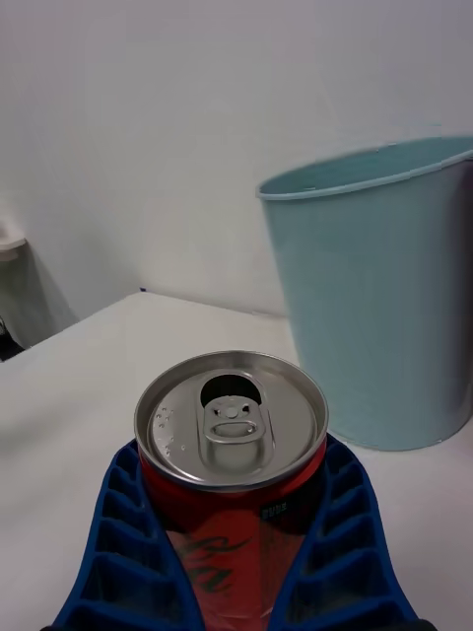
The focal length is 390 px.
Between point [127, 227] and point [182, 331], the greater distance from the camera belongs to point [127, 227].
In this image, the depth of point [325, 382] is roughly 0.323 m.
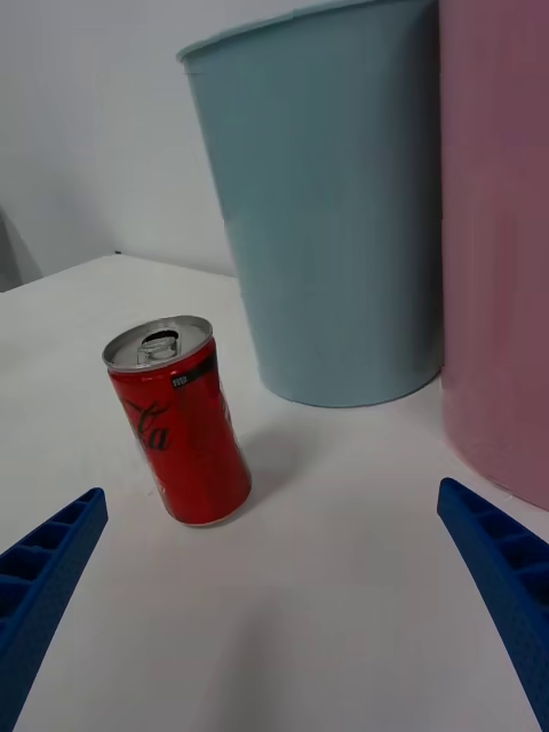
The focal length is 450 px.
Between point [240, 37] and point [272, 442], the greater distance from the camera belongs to point [272, 442].
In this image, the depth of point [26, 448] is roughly 0.336 m.
